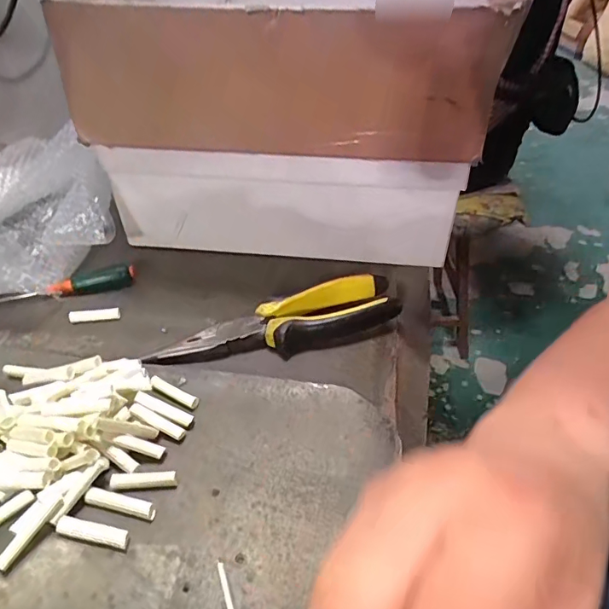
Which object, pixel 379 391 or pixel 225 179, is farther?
pixel 225 179

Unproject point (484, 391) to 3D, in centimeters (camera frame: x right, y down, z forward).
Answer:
(50.3, 24.2, 133.9)

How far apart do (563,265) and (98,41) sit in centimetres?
188.3

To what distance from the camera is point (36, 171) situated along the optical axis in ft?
1.25

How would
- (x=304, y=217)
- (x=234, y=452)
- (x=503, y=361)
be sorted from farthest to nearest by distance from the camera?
(x=503, y=361), (x=304, y=217), (x=234, y=452)

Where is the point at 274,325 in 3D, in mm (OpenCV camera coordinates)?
(-21, 15, 339)

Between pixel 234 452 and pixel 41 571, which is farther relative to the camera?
pixel 234 452

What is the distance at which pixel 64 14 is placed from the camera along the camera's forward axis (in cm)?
28.5

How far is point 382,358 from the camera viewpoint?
1.111 ft

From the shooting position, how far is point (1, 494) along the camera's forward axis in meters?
0.26

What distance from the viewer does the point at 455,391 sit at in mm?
1327

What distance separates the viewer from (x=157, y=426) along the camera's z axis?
29.1 cm

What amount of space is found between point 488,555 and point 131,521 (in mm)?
197

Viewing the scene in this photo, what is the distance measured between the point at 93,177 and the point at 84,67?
0.329 ft

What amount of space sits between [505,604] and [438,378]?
1.29 metres

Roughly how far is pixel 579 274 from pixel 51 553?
6.482 ft

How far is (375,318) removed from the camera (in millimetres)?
347

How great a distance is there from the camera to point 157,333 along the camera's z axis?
0.36 metres

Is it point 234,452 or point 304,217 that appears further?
point 304,217

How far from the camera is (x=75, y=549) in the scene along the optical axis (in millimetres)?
240

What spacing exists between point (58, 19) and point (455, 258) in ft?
4.78

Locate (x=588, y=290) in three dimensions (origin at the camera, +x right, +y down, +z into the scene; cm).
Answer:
(101.7, -5.0, 171.1)

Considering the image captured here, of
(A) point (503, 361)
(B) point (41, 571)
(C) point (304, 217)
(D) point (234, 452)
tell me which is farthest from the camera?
(A) point (503, 361)
